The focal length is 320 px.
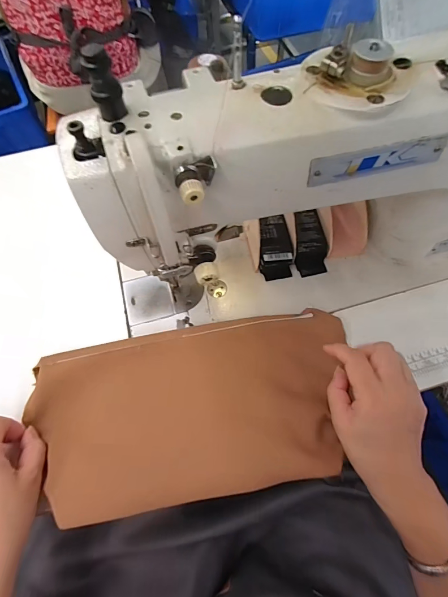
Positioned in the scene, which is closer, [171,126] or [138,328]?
[171,126]

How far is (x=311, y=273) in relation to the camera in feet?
1.350

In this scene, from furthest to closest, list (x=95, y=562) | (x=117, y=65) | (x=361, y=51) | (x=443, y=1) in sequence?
(x=117, y=65), (x=443, y=1), (x=95, y=562), (x=361, y=51)

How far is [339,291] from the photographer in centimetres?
39.8

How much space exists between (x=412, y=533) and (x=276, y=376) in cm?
17.2

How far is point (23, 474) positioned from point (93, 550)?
0.135m

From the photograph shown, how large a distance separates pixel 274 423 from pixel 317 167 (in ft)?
0.765

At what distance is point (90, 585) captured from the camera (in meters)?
0.340

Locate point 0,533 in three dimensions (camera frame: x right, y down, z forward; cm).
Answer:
(-18.0, 19.0, 26.0)

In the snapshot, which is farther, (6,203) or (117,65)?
(117,65)

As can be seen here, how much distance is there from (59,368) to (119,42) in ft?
3.074

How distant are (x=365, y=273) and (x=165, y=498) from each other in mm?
335

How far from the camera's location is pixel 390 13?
0.471 m

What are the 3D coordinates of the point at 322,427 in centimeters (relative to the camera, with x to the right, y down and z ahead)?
(9.7, 12.7, 31.6)

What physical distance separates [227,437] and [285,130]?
271mm

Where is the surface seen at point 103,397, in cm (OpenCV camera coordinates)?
(-12.5, 10.2, 33.3)

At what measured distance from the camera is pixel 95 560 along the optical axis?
34.6cm

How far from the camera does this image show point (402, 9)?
1.532ft

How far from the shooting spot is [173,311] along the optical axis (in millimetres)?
399

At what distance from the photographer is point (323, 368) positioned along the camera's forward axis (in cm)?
34.4

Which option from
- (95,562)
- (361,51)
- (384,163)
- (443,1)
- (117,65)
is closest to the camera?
(361,51)

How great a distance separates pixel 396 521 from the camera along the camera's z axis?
27.9cm
